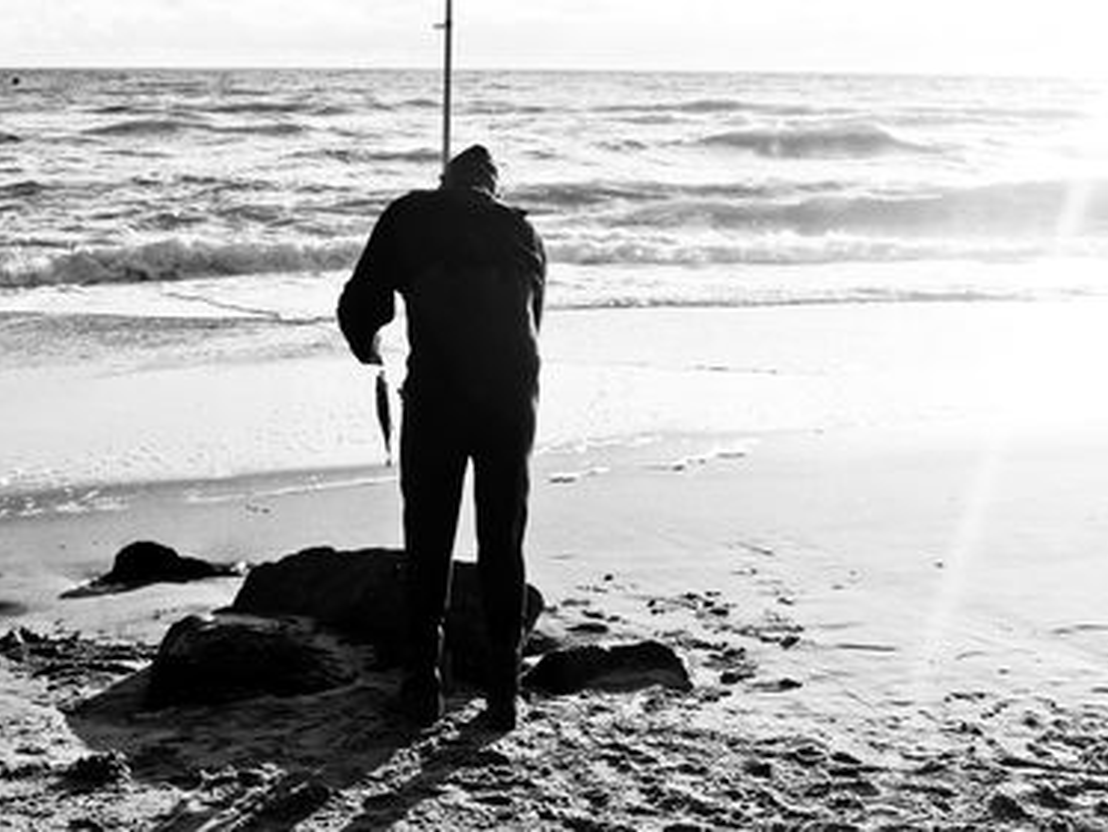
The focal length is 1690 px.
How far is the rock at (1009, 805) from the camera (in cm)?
402.1
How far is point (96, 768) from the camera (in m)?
4.199
